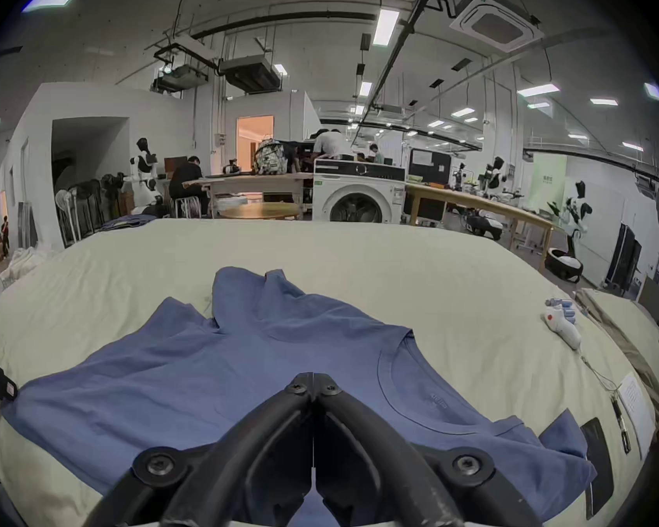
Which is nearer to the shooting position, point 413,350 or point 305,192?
point 413,350

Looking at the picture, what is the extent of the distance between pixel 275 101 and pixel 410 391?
685.6 cm

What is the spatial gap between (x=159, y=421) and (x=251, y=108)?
276.17 inches

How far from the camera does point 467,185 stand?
5448mm

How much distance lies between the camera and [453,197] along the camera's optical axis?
132.9 centimetres

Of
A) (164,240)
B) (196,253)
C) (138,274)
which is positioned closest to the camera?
(138,274)

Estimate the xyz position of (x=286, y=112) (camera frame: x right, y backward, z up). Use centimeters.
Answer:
(-109.9, -514.7, 419.2)

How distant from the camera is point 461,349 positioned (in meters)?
0.286

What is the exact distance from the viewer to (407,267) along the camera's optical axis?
0.542m

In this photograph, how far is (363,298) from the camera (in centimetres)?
40.2

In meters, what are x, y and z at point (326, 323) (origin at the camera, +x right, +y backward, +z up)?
(-0.004, -0.314, -0.086)

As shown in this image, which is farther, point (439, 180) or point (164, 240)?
point (439, 180)

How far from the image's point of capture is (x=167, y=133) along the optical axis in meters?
3.889

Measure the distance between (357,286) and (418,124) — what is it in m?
8.876

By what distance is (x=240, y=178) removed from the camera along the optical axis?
4.550 ft

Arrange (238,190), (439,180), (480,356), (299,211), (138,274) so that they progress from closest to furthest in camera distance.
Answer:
(480,356) → (138,274) → (238,190) → (299,211) → (439,180)

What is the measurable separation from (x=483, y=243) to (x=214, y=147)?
637.2 cm

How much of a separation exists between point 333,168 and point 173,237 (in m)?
0.993

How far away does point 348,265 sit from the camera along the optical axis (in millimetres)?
530

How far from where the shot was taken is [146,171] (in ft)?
8.452

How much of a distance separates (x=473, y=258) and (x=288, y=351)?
677 millimetres

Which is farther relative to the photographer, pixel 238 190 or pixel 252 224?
pixel 238 190

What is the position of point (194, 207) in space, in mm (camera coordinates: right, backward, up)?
(-2085, -2959, 909)
